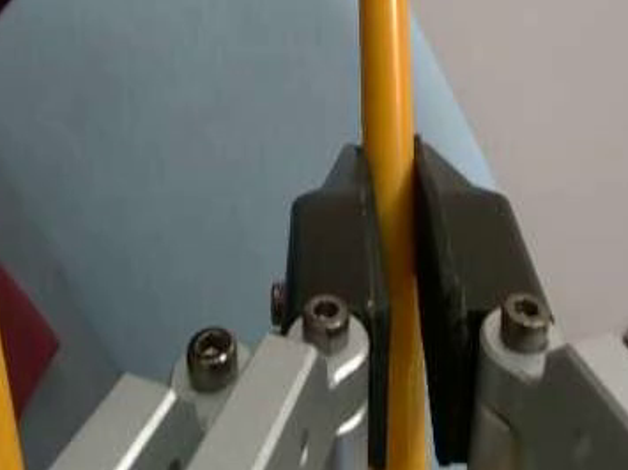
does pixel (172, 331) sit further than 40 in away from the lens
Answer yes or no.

no

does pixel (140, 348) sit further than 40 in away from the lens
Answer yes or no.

no

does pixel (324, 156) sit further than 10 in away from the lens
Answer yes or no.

yes

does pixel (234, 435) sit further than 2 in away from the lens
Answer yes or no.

yes

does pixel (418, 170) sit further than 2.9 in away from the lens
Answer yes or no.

yes

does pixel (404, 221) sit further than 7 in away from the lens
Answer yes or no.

no

